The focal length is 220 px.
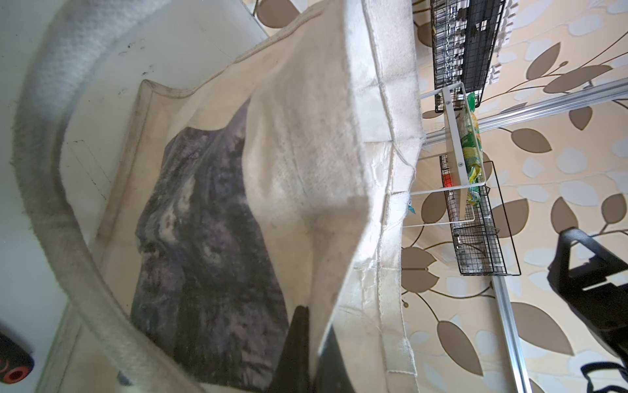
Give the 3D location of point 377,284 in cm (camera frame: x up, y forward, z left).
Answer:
(-11.2, 30.0, -8.8)

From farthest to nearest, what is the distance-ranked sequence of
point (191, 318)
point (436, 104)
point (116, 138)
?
point (436, 104) > point (116, 138) > point (191, 318)

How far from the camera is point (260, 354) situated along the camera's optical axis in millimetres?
126

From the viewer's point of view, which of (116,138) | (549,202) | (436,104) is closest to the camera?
(116,138)

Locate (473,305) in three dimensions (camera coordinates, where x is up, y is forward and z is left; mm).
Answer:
(-324, 696, -511)

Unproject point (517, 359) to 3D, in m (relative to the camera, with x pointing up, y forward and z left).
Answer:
(-0.415, 0.596, -0.559)

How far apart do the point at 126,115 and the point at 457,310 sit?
36.80 inches

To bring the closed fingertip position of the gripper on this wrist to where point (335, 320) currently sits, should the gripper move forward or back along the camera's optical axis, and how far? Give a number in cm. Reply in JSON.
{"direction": "forward", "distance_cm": 18.1}

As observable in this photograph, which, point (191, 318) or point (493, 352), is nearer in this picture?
point (191, 318)

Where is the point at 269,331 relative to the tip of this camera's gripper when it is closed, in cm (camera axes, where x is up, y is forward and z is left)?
(-2.2, 3.3, 2.5)

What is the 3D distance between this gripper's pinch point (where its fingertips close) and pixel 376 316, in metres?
0.23

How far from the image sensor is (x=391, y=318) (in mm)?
281

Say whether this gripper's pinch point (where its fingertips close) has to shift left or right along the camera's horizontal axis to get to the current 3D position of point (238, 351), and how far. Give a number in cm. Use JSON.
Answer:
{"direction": "left", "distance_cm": 4.5}

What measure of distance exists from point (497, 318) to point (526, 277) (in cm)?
14.2

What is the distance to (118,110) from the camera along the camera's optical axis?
0.24 meters

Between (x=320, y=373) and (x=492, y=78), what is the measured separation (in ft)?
1.95

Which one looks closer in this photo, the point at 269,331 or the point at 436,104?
the point at 269,331

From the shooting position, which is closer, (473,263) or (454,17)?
(454,17)

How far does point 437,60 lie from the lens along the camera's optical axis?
0.41m

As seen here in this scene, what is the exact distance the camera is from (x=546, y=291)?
622 mm

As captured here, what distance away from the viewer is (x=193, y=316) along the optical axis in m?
0.16

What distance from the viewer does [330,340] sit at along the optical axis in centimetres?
7.3

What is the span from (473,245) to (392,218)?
1.854ft

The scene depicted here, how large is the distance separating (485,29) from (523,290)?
683 millimetres

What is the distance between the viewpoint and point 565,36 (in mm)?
528

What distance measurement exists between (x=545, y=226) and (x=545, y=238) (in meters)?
0.03

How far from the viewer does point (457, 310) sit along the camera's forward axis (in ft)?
2.35
